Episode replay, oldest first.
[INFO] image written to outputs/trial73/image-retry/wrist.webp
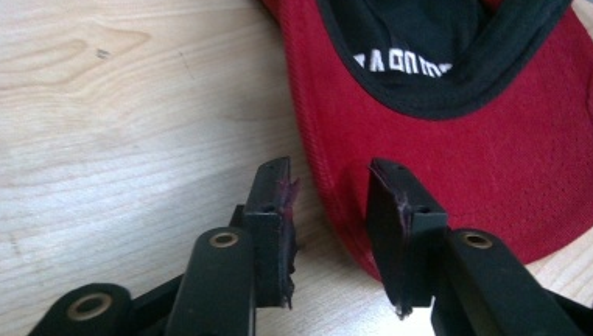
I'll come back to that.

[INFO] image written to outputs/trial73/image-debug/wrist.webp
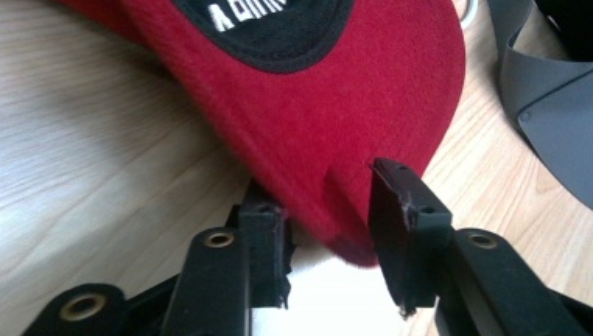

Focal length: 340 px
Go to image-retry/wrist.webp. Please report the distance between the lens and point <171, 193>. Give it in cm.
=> 12.9 cm
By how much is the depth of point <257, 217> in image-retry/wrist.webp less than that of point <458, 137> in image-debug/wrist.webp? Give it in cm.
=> 11.2 cm
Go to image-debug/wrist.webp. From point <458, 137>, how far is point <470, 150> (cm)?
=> 1.1 cm
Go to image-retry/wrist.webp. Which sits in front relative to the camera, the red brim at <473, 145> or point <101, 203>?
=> point <101, 203>
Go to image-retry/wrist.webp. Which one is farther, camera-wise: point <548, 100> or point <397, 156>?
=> point <548, 100>
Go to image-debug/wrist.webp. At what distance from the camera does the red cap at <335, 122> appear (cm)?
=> 13.2 cm
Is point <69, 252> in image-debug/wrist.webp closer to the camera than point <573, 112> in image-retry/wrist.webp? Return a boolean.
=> true
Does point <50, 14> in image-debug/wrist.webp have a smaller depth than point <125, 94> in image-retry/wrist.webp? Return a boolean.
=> true
